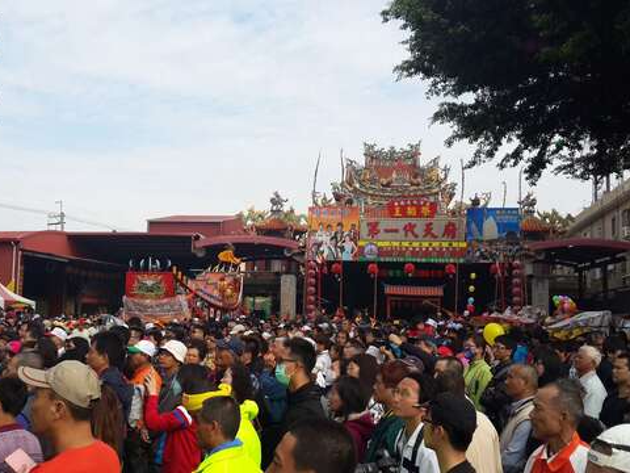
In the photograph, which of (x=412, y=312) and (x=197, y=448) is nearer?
(x=197, y=448)

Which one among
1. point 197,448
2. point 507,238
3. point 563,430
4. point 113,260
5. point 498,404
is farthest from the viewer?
point 113,260

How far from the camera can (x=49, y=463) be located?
292cm

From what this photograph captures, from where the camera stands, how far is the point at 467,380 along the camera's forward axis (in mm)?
7838

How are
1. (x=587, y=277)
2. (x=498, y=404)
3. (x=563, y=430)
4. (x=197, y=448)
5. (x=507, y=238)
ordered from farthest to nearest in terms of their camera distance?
(x=587, y=277), (x=507, y=238), (x=498, y=404), (x=197, y=448), (x=563, y=430)

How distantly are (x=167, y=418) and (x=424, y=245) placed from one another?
24.7m

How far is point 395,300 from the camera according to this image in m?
34.4

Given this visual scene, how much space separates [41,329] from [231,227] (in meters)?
33.9

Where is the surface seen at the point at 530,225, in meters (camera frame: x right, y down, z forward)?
(9.66, -0.50, 32.51)

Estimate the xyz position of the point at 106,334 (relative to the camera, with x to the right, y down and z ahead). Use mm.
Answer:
(-1806, 849, 6206)

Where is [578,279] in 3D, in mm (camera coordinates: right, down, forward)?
(12306, 1997, 34014)

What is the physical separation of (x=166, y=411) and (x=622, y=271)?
3365cm

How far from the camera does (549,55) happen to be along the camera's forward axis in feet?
36.2

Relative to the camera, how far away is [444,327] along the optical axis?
52.3 feet

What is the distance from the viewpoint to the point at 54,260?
2999 cm

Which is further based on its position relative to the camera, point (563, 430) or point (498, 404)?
point (498, 404)

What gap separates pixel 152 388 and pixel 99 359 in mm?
966

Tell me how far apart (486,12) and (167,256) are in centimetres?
2310

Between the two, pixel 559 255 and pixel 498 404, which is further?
pixel 559 255

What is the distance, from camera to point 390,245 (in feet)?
95.7

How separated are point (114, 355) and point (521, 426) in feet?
10.9

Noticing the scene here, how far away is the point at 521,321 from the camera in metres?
20.5

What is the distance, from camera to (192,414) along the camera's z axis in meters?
4.93
